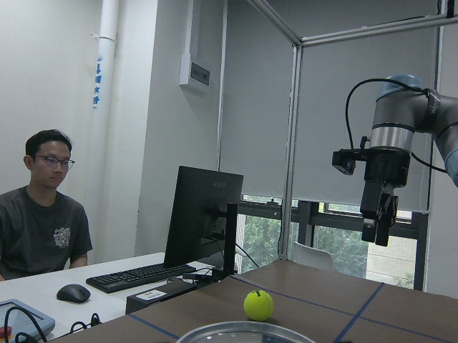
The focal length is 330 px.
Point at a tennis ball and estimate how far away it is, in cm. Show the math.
Position in the image: (258, 304)
Endpoints: (243, 305), (273, 305)
Apparent span = 273 − 243 = 30 px
Physical span ≈ 6.6 cm
Depth = focal length × physical span / apparent span = 330 × 6.6 / 30 = 72.6 cm
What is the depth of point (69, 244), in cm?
158.3
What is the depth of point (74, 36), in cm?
247.7
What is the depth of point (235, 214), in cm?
117.6
